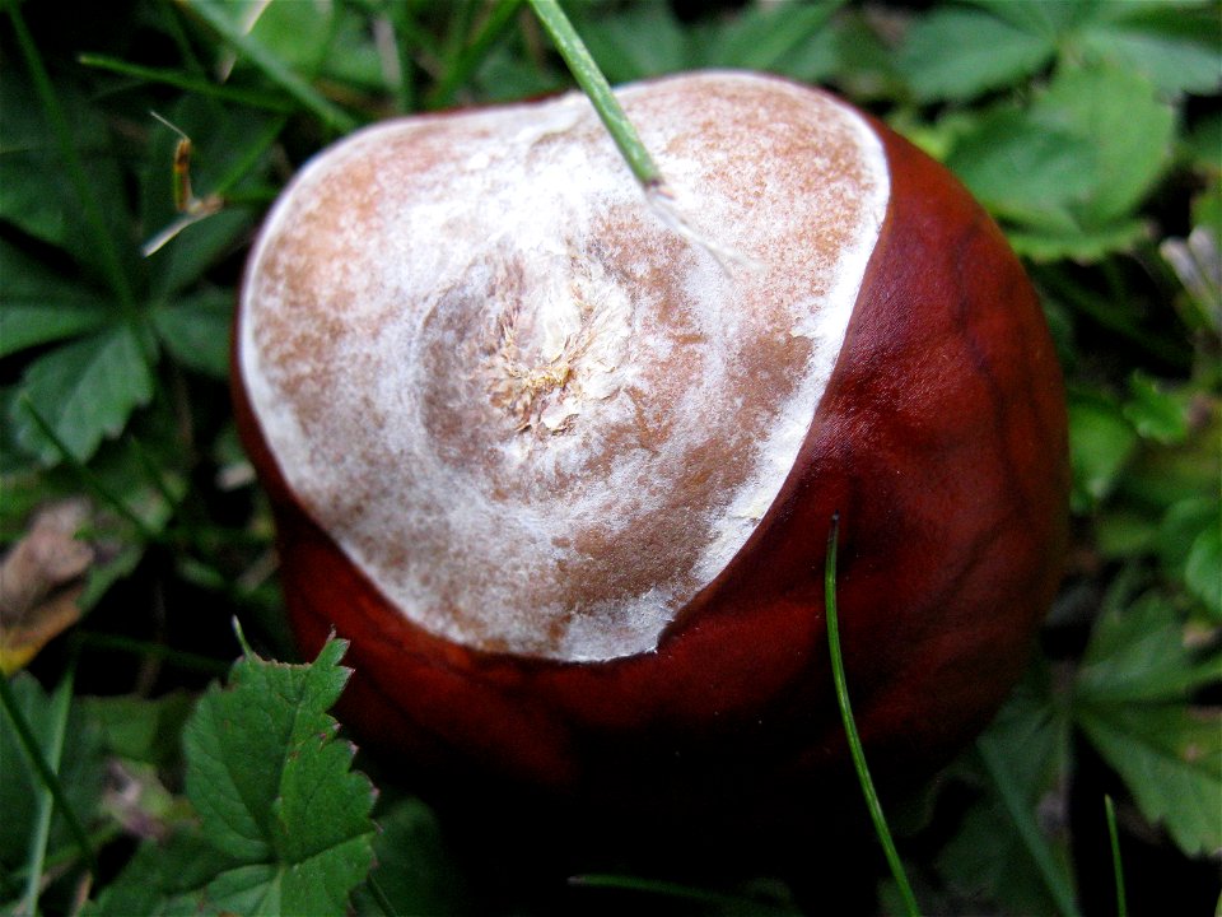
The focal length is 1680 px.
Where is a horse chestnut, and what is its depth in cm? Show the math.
Location: (654, 442)
Edges: (241, 359), (1062, 525)
Apparent size = √((1062 − 241)² + (525 − 359)²) = 838 px
True size ≈ 3.4 cm
Distance from the camera = focal length × true size ÷ apparent size = 1680 × 3.4 ÷ 838 = 6.8 cm
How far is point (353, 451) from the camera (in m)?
0.071
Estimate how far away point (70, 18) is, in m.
0.086
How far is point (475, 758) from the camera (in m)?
0.070
